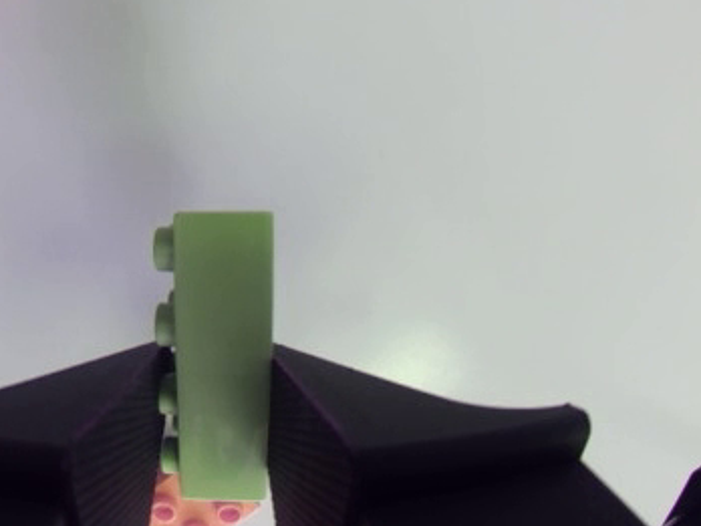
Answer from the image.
Looking through the camera, the pale olive-green plastic brick at (x=222, y=347) is about 0.098 meters away.
The spot at pixel (x=254, y=416) appears at a camera distance of 0.102 meters.
The picture puts the spot at pixel (x=563, y=148) at a depth of 0.182 meters.
In the real scene, the pale olive-green plastic brick at (x=222, y=347) and the spot at pixel (x=87, y=204) are separated by 0.083 meters, point to point.
Comparing the spot at pixel (x=500, y=333) with the spot at pixel (x=87, y=204), the nearer to the camera is the spot at pixel (x=87, y=204).
